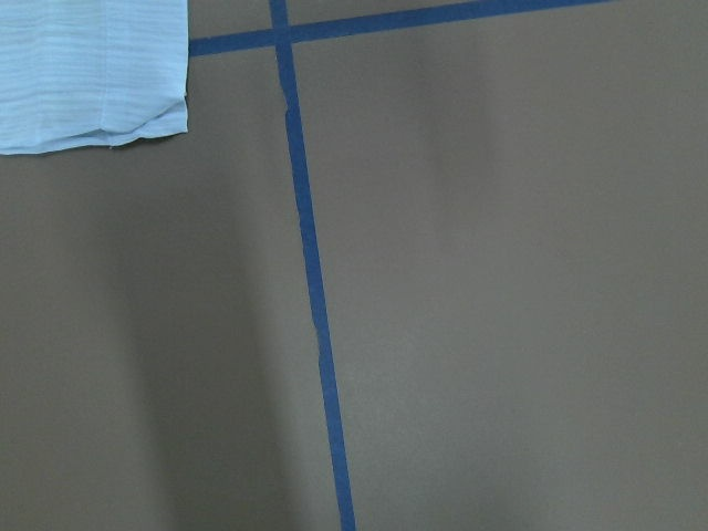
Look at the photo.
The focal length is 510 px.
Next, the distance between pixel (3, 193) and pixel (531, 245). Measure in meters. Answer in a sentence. The distance separating pixel (3, 193) and pixel (531, 245) is roughly 0.339 m.
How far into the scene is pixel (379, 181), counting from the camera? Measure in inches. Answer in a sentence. From the lens, pixel (379, 181) is about 12.8 in away.
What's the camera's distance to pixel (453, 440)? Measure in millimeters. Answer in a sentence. From the lens, pixel (453, 440) is about 342 mm away.
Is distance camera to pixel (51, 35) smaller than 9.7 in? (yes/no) No.
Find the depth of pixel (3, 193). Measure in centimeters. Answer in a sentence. The distance between the lens and pixel (3, 193) is 32.4 cm.
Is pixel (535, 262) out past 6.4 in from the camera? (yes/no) Yes.
